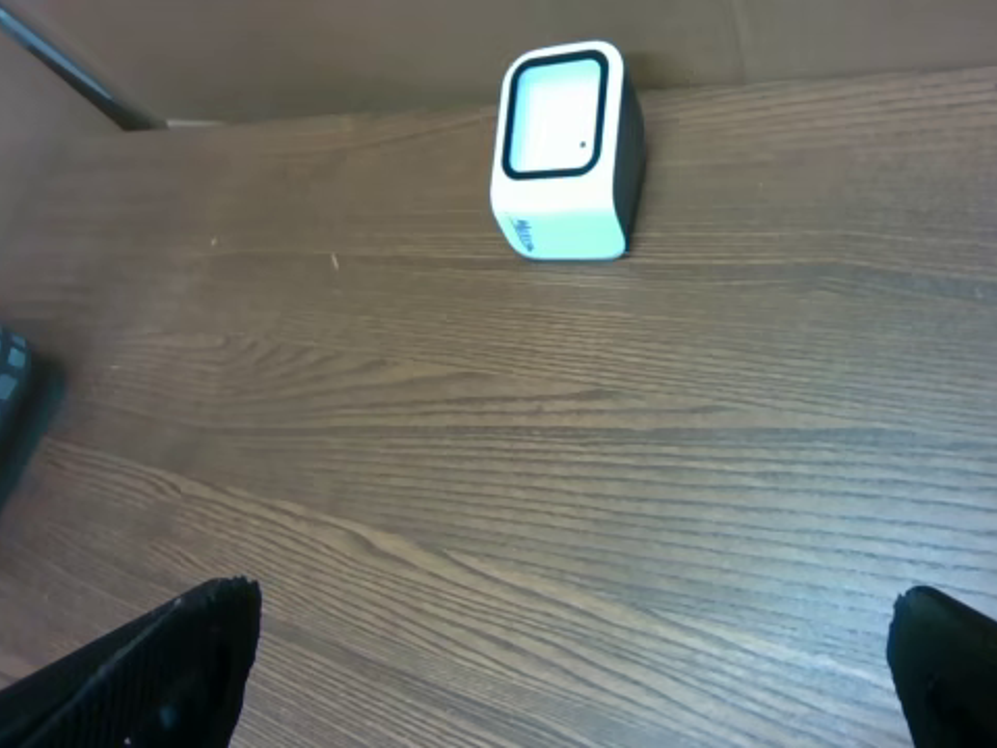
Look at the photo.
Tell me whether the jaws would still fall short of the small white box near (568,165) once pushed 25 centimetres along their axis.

yes

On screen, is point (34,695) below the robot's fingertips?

yes

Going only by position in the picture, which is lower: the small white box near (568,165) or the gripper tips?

the gripper tips

